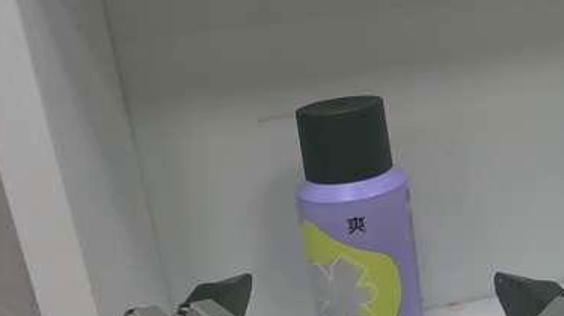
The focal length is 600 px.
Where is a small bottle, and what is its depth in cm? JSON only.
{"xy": [353, 196], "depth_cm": 21.7}
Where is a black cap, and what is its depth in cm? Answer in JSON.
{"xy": [344, 136], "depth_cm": 21.7}
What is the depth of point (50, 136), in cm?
17.1
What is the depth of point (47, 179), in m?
0.17
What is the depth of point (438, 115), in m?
0.29
